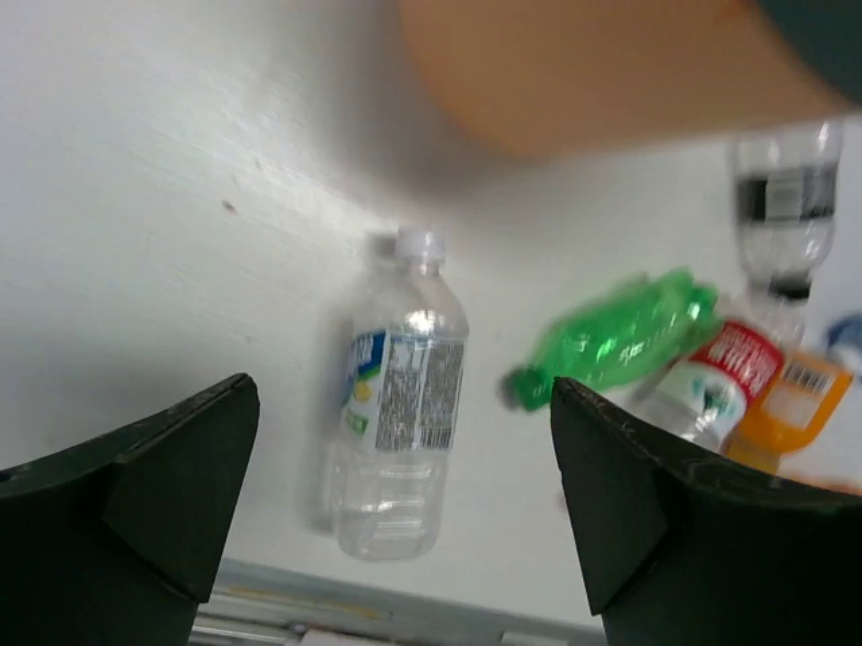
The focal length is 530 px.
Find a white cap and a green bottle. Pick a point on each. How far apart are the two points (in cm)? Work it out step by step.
White cap: at (414, 242), depth ≈ 33.0 cm
Green bottle: at (626, 335), depth ≈ 37.1 cm
Difference in the image plane ≈ 16.0 cm
Depth difference = 37.1 − 33.0 = 4.1 cm
Total distance = √(difference in the image plane² + depth difference²) = √(16.0² + 4.1²) = 16.5 cm
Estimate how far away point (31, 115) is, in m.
0.268
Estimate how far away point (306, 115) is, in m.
0.315
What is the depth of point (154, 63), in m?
0.283
